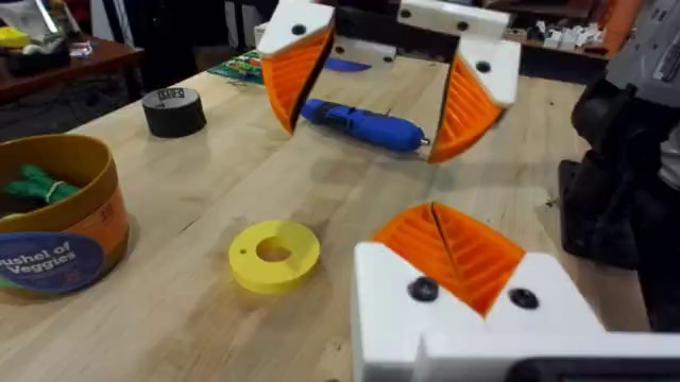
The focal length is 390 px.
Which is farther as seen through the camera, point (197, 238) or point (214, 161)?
point (214, 161)

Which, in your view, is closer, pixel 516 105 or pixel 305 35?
pixel 305 35

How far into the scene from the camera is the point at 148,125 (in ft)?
2.040

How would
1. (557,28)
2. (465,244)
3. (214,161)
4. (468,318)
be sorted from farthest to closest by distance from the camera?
(557,28) > (214,161) > (465,244) > (468,318)

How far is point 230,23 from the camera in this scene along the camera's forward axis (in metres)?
2.354

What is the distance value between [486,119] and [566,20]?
186.2 cm

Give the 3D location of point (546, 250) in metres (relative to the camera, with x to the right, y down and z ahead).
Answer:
(0.224, 0.060, 0.413)

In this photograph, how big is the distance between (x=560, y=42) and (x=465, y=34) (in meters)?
1.653

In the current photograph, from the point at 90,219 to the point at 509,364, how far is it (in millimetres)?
343

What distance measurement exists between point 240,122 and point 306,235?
12.52 inches

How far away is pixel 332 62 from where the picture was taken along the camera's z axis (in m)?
0.863

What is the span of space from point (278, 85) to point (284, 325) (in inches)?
7.76

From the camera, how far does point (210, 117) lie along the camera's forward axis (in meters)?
0.652

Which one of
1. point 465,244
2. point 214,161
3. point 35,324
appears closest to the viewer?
point 465,244

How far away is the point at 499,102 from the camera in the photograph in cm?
24.6

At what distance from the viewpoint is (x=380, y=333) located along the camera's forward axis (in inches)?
3.85

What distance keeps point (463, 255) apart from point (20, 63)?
4.407 ft

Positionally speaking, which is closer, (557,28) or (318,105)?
(318,105)

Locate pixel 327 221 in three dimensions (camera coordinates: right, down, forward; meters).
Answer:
(-0.011, 0.030, 0.441)

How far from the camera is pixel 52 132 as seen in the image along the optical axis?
2.432 metres

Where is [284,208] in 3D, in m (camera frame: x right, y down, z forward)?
(-0.062, 0.016, 0.457)

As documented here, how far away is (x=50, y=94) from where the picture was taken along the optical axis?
289.8 centimetres

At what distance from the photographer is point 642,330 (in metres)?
0.339
